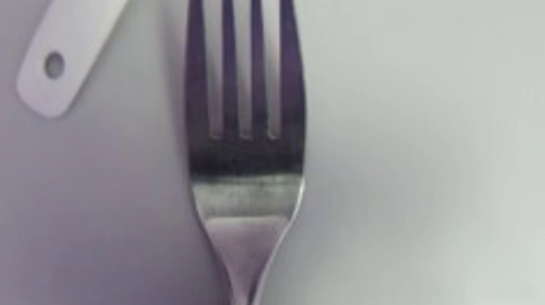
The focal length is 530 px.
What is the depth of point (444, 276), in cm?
11.4
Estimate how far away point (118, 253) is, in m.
0.115
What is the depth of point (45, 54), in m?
0.112
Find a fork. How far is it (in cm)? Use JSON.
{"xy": [243, 151], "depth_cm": 11.2}
